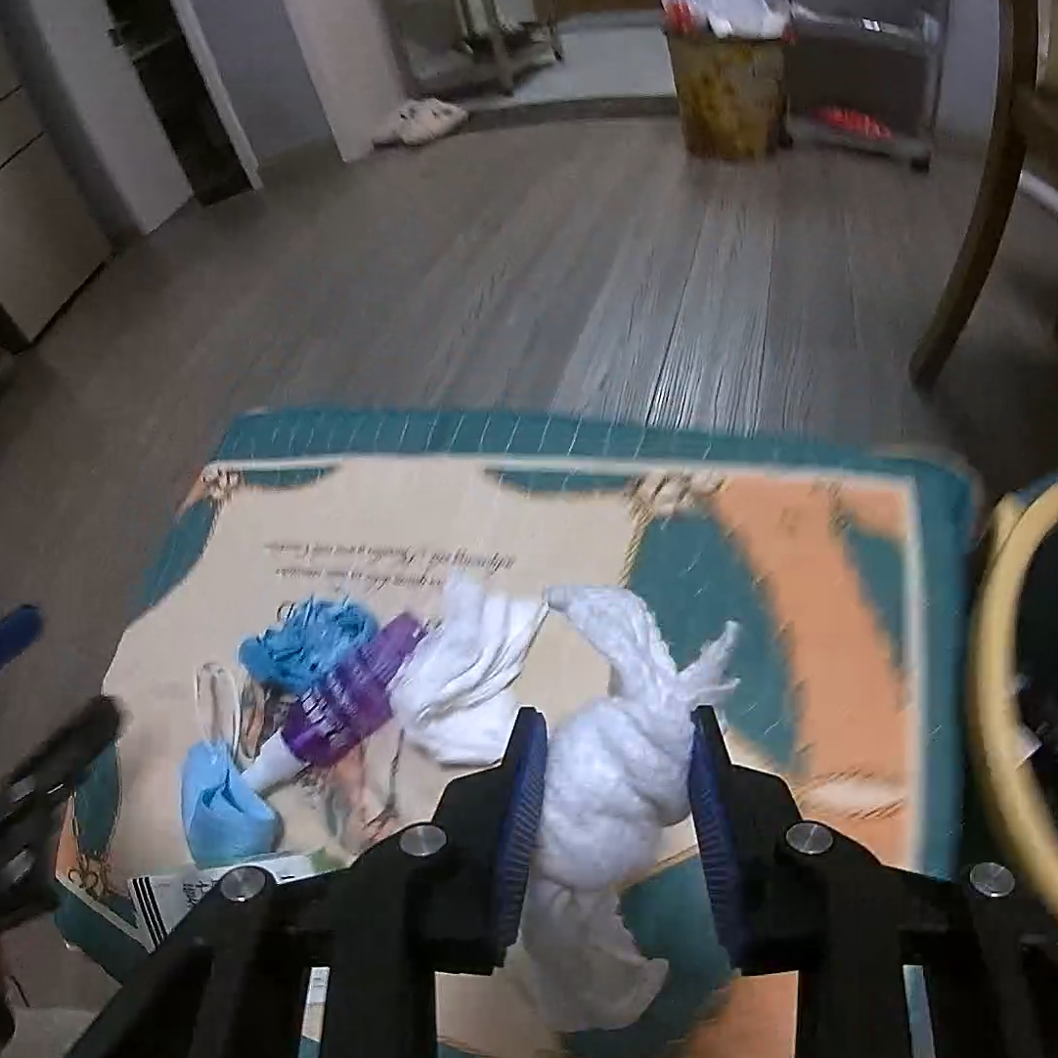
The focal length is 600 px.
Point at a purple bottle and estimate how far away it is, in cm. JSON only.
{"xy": [343, 709], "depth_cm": 25.5}
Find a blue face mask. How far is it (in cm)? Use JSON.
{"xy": [230, 823], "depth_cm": 22.1}
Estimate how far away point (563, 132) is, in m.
1.175
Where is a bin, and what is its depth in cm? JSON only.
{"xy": [729, 86], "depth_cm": 82.1}
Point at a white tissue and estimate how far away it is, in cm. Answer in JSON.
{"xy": [453, 700], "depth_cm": 26.2}
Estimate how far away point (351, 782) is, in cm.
26.4
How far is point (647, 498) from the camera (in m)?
0.318
